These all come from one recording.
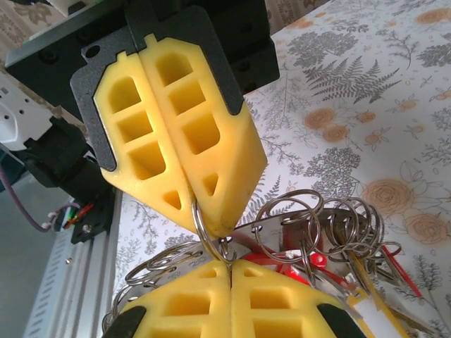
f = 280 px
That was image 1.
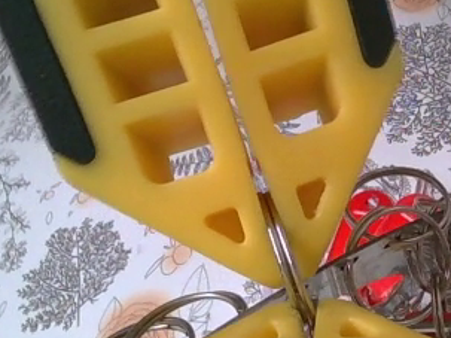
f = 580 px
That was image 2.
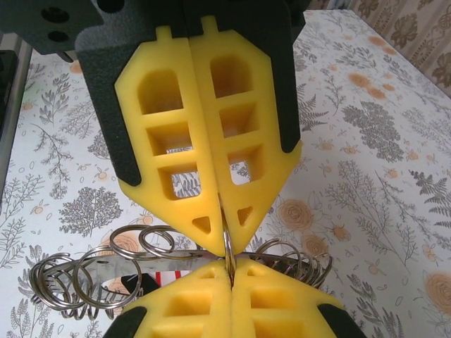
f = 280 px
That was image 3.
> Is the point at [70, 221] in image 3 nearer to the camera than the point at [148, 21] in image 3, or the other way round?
the point at [148, 21] in image 3
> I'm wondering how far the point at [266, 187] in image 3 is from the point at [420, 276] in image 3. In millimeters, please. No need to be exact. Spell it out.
three hundred nine millimetres
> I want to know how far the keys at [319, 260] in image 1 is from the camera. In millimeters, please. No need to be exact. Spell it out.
one hundred thirty-nine millimetres
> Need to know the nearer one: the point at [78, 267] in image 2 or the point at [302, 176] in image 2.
the point at [302, 176] in image 2
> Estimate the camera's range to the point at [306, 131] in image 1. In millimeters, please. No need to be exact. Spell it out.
three hundred fifty-four millimetres
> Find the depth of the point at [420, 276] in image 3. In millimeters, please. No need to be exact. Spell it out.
two hundred ninety-one millimetres
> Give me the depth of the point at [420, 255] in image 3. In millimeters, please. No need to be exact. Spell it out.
three hundred six millimetres
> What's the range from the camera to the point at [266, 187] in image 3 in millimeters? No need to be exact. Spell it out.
seventy-nine millimetres
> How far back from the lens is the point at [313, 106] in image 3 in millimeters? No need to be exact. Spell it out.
four hundred forty-two millimetres
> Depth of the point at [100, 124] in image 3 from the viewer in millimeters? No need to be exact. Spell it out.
sixty-seven millimetres
